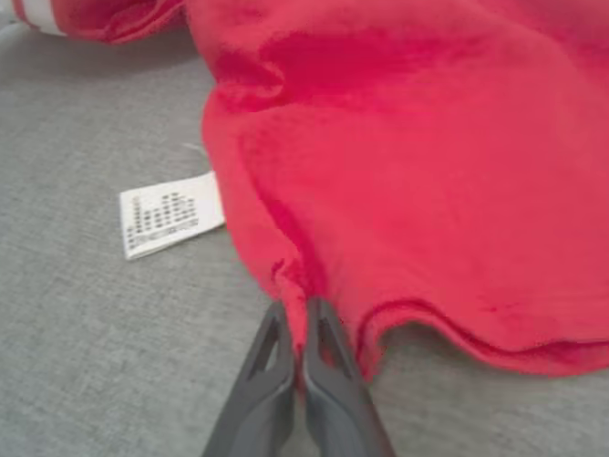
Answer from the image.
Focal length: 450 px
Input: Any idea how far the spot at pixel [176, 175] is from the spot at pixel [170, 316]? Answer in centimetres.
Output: About 4.9 cm.
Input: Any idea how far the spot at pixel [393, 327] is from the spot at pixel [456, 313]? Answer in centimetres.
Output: About 1.5 cm.
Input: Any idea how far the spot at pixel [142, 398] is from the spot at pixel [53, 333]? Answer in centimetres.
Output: About 3.2 cm.
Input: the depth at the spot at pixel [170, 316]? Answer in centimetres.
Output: About 11.1 cm.
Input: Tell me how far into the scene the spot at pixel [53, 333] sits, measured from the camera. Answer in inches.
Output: About 4.4 in.
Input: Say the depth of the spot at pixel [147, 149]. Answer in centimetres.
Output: About 15.1 cm.
